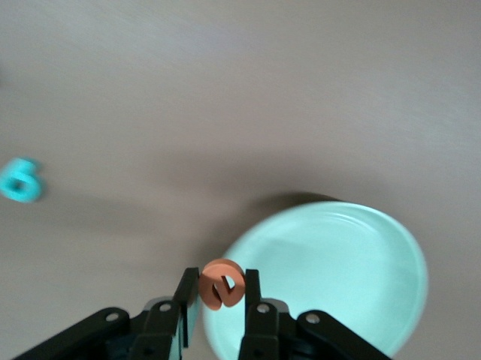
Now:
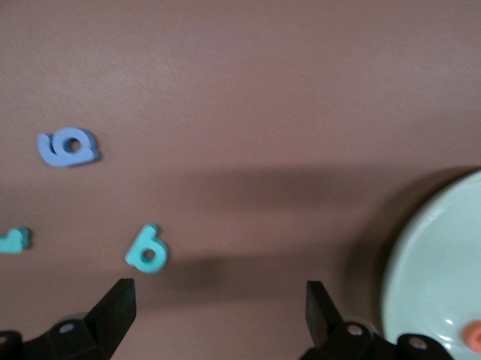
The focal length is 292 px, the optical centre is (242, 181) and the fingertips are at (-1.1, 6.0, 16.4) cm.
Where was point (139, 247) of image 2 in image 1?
[8, 176]
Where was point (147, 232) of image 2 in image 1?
[24, 166]
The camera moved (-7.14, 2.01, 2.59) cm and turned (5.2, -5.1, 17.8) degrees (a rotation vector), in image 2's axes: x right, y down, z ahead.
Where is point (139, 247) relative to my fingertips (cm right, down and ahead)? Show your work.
Same point in image 1: (8, 176)
Lens distortion: small
Corrected for the turn = (8, 176) rotated by (-5.2, 5.1, -17.8) degrees = (58, 266)
Disparity in x = 58 - 139 = -81 px
Pixels from centre = 58 - 242 = -184 px
Depth = (focal length * move right - pixels from centre * move ahead) / disparity = (292 * (-7.14) - (-184) * 2.59) / (-81) = (-2084.88 - (-476.56)) / (-81) = -1608.32 / (-81) = 19.9 cm
Right of the camera = (x - centre x) * depth / focal length = (139 - 242) * 19.9 / 292 = -7.0 cm
Down from the camera = (y - centre y) * depth / focal length = (247 - 181) * 19.9 / 292 = 4.5 cm
Offset = (right, down, depth) - fingertips = (-7.0, 4.5, 19.9) - (-1.1, 6.0, 16.4) = (-5.9, -1.5, 3.5) cm
Between the fingers? no
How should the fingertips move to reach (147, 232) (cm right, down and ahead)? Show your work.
Same point in image 1: (24, 166)
Lens distortion: small
Corrected for the turn = (24, 166) rotated by (-5.2, 5.1, -17.8) degrees = (69, 252)
Disparity in x = 69 - 147 = -78 px
Pixels from centre = 69 - 242 = -173 px
Depth = (focal length * move right - pixels from centre * move ahead) / disparity = (292 * (-7.14) - (-173) * 2.59) / (-78) = (-2084.88 - (-448.07)) / (-78) = -1636.81 / (-78) = 21.0 cm
Right of the camera = (x - centre x) * depth / focal length = (147 - 242) * 21.0 / 292 = -6.8 cm
Down from the camera = (y - centre y) * depth / focal length = (232 - 181) * 21.0 / 292 = 3.7 cm
Offset = (right, down, depth) - fingertips = (-6.8, 3.7, 21.0) - (-1.1, 6.0, 16.4) = (-5.7, -2.3, 4.6) cm
Between the fingers? no
